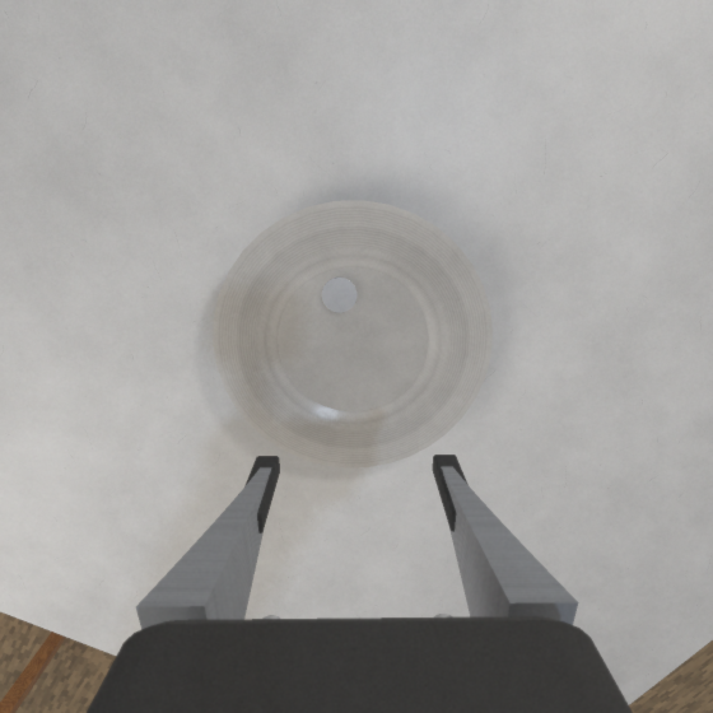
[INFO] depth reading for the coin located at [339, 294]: 0.24 m
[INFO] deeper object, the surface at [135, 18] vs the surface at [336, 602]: the surface at [336, 602]
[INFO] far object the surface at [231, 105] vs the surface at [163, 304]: the surface at [163, 304]
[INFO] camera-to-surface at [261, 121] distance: 0.22 m
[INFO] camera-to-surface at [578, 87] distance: 0.22 m
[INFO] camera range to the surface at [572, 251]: 0.24 m
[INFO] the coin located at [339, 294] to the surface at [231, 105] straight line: 0.12 m
